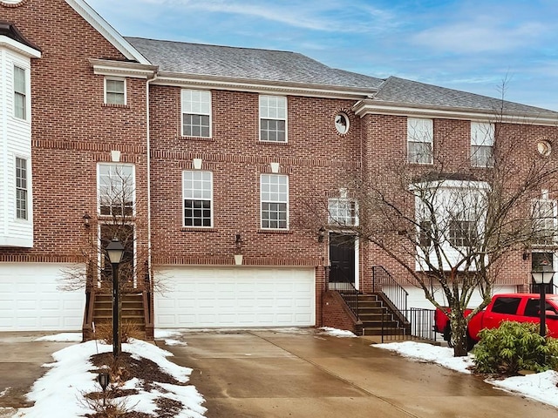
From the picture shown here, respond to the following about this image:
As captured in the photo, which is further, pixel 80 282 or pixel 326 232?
pixel 326 232

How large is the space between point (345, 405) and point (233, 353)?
563 centimetres

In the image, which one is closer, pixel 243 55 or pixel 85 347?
pixel 85 347

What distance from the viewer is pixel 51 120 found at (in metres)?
19.3

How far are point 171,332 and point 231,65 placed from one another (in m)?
9.57

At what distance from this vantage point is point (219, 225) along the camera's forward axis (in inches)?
840

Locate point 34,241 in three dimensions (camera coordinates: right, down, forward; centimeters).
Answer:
(-721, 96, 1889)

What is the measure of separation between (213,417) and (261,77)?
1499 centimetres

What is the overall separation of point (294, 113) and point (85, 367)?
43.6ft

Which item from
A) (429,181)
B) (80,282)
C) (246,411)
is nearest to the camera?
(246,411)

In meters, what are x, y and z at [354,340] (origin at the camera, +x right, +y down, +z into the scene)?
(2.13, 3.73, 18.09)

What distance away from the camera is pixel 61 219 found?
19203 mm

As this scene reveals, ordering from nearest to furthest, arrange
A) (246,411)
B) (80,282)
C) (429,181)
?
(246,411)
(429,181)
(80,282)

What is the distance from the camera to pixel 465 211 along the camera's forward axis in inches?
607

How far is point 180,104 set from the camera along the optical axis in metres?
21.2

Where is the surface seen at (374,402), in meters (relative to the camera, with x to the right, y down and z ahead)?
(1.54, 3.14, 10.37)

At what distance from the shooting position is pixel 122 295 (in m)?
17.8

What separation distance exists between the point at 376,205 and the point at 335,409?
6.81 m

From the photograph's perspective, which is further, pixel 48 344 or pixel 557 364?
pixel 48 344

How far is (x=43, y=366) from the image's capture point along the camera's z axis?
12578 mm

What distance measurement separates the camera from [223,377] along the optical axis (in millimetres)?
11961

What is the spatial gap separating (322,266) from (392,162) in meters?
4.73

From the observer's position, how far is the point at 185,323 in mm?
21000
